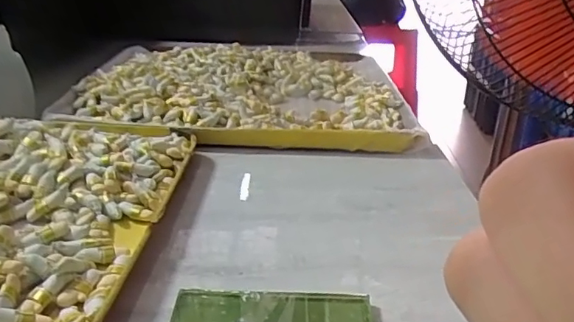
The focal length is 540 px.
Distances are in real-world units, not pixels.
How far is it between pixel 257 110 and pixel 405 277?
17.5 centimetres

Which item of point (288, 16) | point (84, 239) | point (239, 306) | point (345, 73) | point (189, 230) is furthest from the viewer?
point (288, 16)

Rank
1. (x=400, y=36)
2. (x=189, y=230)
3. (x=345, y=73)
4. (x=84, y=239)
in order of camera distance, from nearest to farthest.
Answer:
(x=84, y=239) < (x=189, y=230) < (x=345, y=73) < (x=400, y=36)

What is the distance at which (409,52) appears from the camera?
2.71 metres

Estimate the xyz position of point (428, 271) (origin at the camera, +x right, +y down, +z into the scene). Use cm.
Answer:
(5.7, 4.5, 22.1)

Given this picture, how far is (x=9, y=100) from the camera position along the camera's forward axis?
14.28 inches

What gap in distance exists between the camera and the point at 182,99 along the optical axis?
1.211 ft

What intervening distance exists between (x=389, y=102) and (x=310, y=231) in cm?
18.0

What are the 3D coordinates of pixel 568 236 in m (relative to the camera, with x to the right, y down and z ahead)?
(0.039, 0.011, 0.076)

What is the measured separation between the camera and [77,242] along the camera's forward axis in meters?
0.22

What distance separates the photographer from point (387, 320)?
0.19 metres

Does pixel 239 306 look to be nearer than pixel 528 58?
Yes

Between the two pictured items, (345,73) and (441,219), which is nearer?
(441,219)

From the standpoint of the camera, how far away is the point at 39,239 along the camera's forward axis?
21.4 centimetres

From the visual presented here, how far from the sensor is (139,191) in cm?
24.9

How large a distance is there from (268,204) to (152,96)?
14.9cm

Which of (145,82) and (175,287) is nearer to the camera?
(175,287)

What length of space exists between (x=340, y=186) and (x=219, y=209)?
0.07 meters

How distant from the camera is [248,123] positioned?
33.6 cm

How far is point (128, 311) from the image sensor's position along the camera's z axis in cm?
19.2

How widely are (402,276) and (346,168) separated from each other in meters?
0.11

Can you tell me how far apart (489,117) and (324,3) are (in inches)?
65.98

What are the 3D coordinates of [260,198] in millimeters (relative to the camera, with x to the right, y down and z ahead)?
(-13, 19, 277)
